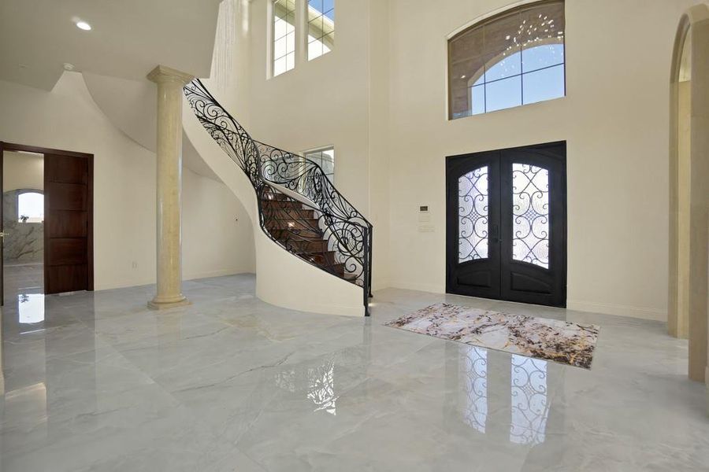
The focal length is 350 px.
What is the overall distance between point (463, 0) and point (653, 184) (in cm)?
418

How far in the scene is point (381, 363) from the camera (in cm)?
298

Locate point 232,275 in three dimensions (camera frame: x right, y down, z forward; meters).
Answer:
(-2.88, 0.94, 8.31)

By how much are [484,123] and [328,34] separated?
3.91 meters

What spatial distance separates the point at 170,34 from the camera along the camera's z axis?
155 inches

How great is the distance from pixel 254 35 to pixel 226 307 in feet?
24.5

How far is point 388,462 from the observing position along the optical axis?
168 centimetres

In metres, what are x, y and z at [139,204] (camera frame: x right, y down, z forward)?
(-4.20, -0.62, 6.92)

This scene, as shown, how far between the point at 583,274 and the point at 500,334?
6.77 feet

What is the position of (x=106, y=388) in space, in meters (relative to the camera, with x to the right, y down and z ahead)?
(-1.72, 1.06, 2.45)

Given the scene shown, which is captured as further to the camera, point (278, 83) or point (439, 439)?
point (278, 83)

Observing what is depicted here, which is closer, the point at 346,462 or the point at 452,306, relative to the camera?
the point at 346,462

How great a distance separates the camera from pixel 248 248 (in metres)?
8.91

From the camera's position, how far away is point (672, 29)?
434 cm

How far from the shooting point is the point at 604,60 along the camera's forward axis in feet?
15.6

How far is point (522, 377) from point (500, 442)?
0.98 meters

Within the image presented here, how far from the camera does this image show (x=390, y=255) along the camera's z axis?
22.5 ft

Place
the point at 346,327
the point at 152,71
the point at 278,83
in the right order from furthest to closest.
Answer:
the point at 278,83 → the point at 152,71 → the point at 346,327

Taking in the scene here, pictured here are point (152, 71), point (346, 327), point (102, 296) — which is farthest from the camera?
point (102, 296)

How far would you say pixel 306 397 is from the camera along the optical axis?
7.65ft

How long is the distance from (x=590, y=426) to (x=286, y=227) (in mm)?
4766

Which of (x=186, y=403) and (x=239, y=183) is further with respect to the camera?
(x=239, y=183)

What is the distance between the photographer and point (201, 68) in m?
4.84
